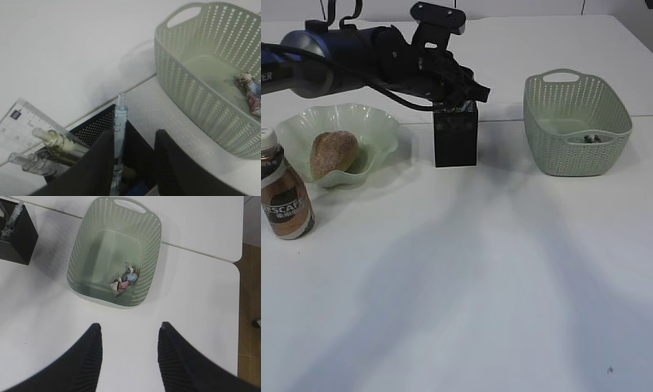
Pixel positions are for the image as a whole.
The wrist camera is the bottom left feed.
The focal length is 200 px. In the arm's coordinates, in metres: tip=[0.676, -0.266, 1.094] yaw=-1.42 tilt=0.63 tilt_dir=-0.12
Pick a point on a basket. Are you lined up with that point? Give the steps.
Basket: pixel (114, 253)
Going straight down, the gripper lands at: (98, 323)
Error right in the image ~ 0.035 m
Error up in the image ~ 0.161 m
Image right, in the arm's axes = (cos(yaw), sin(yaw)) = (cos(-1.42), sin(-1.42)) = (0.150, -0.989)
Image up, in the arm's axes = (-sin(yaw), cos(yaw)) = (0.989, 0.150)
Move = error right * image right + error up * image up = 0.035 * (0.150, -0.989) + 0.161 * (0.989, 0.150) = (0.164, -0.010) m
Target = tip + move = (0.676, -0.266) + (0.164, -0.010) = (0.840, -0.276) m
Length of the move = sqrt(0.164**2 + (-0.010)**2) = 0.164 m
Lined up (within 0.02 m)? 0.164 >= 0.02, so no
